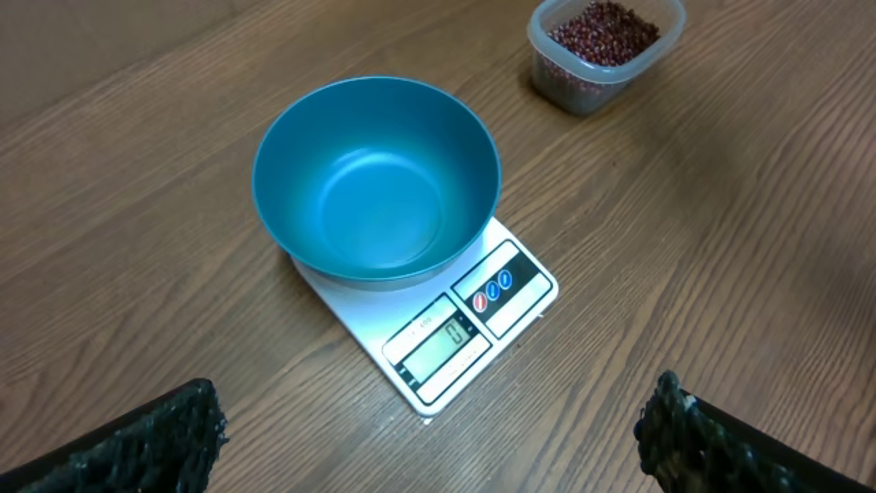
Input: For the next grasp on the blue bowl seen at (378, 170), shift left or shift right?
(A) left
(B) right
Output: (A)
Input: I need to know whether the white scale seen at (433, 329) is less than 60 centimetres from the hand's fingertips.
(A) Yes
(B) No
Output: (A)
